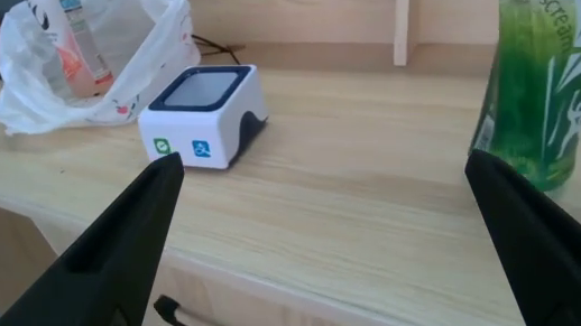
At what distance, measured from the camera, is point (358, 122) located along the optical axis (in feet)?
1.373

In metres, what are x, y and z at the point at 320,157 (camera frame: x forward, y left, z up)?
(0.369, -0.030, 0.005)

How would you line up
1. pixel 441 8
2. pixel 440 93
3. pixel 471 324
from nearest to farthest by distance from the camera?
pixel 471 324
pixel 440 93
pixel 441 8

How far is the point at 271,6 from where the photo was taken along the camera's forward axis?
0.686 m

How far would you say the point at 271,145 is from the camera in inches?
15.81

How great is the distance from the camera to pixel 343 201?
1.011ft

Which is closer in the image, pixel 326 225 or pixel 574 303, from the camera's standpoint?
pixel 574 303

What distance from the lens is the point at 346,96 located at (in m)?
0.483

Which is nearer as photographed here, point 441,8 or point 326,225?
point 326,225

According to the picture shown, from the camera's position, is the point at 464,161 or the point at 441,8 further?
the point at 441,8

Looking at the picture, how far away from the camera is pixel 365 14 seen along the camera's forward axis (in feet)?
2.046

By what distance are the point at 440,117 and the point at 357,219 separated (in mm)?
184

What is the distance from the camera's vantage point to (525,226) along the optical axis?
0.289 feet

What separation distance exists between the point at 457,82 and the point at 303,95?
19.8 cm

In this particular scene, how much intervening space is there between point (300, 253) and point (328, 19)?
50.7 centimetres

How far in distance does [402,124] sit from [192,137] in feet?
0.724

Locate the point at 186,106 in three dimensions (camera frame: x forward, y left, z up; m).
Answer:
(0.371, 0.103, 0.056)

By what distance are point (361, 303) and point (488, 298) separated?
0.076m

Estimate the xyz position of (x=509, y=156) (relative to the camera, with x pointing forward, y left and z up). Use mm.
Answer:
(254, -154, 5)

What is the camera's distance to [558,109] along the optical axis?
8.73 inches

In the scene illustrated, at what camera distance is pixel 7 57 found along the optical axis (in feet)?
1.821

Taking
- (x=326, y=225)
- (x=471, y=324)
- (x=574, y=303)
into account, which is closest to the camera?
(x=574, y=303)

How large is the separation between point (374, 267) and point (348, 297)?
3.0 centimetres
